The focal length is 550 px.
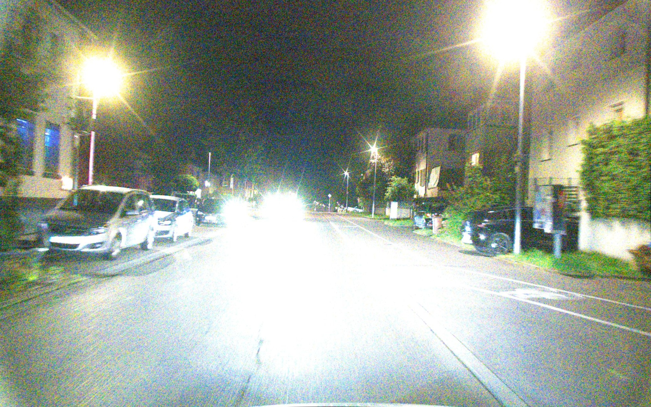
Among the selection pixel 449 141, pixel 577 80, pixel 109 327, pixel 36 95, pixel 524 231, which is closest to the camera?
pixel 109 327

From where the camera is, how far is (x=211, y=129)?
38.1 metres

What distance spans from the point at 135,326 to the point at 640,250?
429 inches

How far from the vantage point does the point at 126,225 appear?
43.2 feet

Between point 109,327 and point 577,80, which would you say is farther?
point 577,80

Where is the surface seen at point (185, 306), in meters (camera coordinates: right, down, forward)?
(-2.05, 1.43, 7.73)

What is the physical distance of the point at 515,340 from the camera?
19.8ft

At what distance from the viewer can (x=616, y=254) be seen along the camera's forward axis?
14.5 meters

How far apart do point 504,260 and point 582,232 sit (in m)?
3.02

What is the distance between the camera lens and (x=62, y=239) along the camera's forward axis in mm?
11793

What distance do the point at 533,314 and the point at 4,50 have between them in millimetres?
9191

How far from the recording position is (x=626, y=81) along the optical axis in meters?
17.5

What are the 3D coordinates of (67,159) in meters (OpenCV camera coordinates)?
(-9.63, -1.40, 19.99)

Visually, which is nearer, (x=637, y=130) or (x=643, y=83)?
(x=637, y=130)

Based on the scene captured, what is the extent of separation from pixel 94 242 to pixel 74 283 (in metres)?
2.70

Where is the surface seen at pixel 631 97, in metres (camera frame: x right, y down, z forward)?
(9.43, -3.07, 17.15)

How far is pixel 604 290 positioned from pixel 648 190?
485 centimetres

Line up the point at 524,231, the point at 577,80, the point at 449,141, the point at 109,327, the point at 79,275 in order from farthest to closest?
the point at 449,141 > the point at 577,80 > the point at 524,231 > the point at 79,275 > the point at 109,327

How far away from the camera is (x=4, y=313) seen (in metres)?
6.86

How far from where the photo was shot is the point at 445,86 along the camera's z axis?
51.4 metres

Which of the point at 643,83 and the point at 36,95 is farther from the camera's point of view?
the point at 643,83

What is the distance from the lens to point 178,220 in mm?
18197

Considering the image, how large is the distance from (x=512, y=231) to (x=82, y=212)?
463 inches
